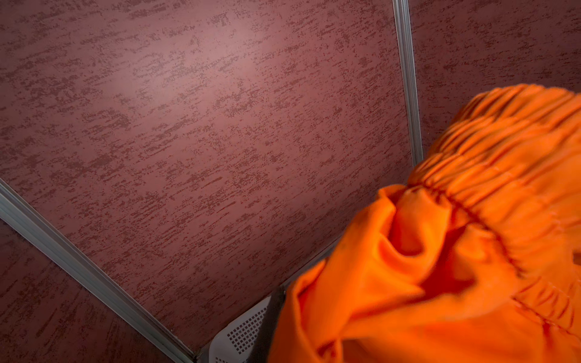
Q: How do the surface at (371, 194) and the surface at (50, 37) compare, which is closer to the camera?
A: The surface at (50, 37)
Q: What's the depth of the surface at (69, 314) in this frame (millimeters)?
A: 438 mm
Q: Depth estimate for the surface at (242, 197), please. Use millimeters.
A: 650 mm
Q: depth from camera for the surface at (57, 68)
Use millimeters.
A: 406 mm
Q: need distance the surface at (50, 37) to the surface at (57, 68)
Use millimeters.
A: 50 mm
